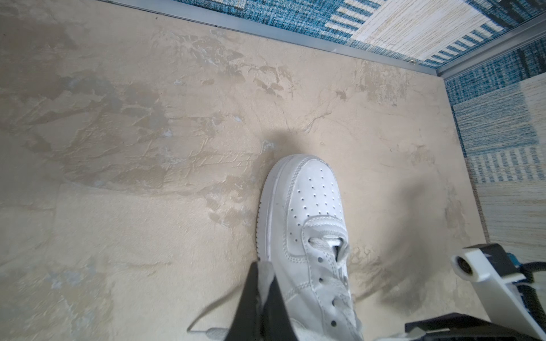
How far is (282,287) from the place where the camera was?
0.534 feet

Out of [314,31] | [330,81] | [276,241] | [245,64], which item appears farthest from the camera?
[314,31]

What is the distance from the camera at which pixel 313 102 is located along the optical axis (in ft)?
0.91

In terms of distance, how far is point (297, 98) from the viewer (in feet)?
0.88

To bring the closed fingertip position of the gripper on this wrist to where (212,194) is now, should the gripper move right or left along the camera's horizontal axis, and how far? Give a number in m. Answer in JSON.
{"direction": "left", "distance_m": 0.050}

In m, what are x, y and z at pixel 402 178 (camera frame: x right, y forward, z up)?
(0.249, 0.337, -0.023)

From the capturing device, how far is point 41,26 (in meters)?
0.16

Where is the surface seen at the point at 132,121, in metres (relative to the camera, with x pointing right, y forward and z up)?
(-0.121, 0.180, 0.038)

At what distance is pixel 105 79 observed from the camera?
17.6 centimetres

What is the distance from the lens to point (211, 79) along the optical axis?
0.22 metres

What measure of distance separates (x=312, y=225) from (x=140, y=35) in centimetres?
24.2

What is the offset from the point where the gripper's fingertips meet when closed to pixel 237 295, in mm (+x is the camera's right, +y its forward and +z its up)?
(-24, 97, -71)

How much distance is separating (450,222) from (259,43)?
18.75 inches

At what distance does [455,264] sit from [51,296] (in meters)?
0.43

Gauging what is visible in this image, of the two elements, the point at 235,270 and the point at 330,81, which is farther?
the point at 330,81

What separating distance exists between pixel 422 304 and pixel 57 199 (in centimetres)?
48.0

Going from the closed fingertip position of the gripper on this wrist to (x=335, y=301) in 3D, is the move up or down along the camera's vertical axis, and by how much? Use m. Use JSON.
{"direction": "down", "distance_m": 0.043}

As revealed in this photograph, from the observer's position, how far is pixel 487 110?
45.8 cm

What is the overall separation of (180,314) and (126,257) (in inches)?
2.64

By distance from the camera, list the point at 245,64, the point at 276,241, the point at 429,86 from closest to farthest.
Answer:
the point at 276,241 < the point at 245,64 < the point at 429,86

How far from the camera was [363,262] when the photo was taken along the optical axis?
0.875 feet

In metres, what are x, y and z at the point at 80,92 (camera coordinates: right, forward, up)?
(-0.159, 0.166, 0.059)

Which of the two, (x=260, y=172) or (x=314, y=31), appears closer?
(x=260, y=172)

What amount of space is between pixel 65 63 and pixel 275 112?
0.21 metres

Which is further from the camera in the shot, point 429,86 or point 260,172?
point 429,86

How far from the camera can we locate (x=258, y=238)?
20.4 cm

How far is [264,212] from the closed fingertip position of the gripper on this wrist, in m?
0.10
